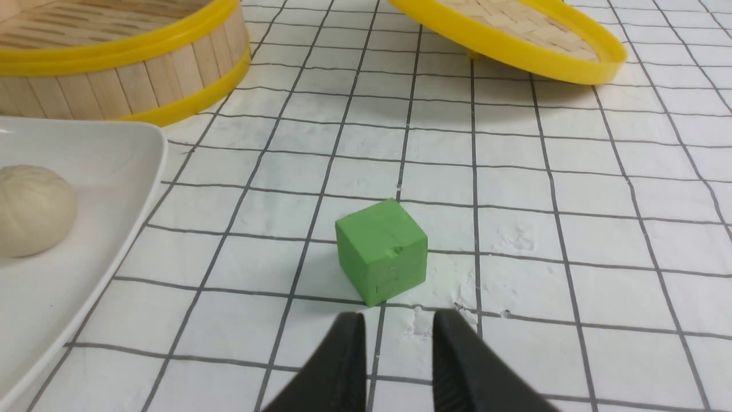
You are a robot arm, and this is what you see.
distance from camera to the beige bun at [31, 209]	0.26m
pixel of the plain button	not found
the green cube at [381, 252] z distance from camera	0.25m
